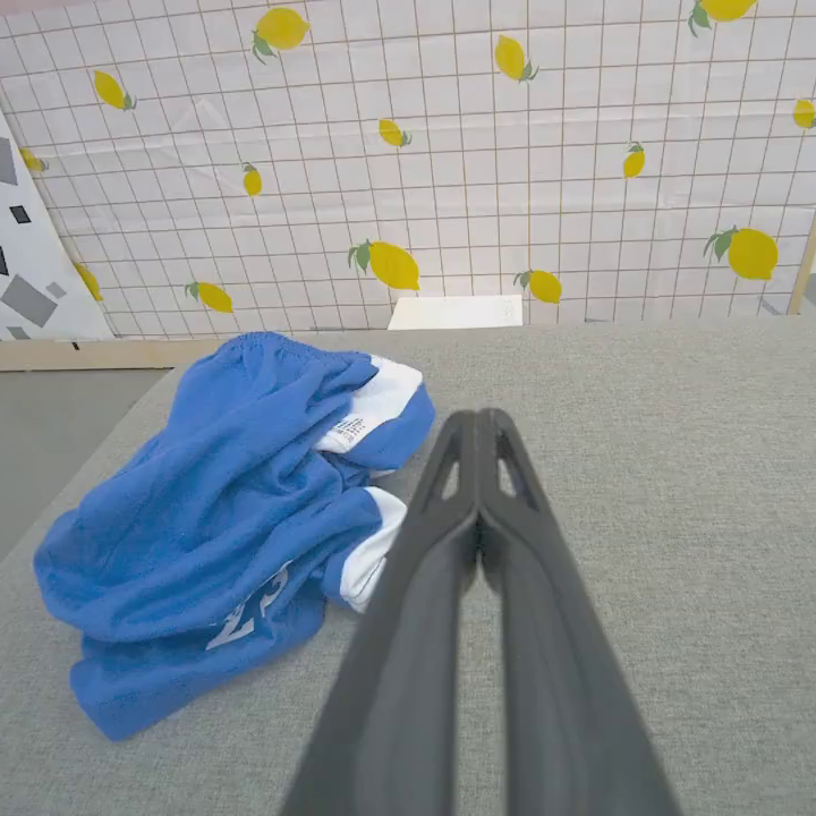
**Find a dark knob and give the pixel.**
I can't see the dark knob here.

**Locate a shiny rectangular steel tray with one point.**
No shiny rectangular steel tray in view, so I can't say.

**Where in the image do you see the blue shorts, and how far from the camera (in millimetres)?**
(221, 509), 236 mm

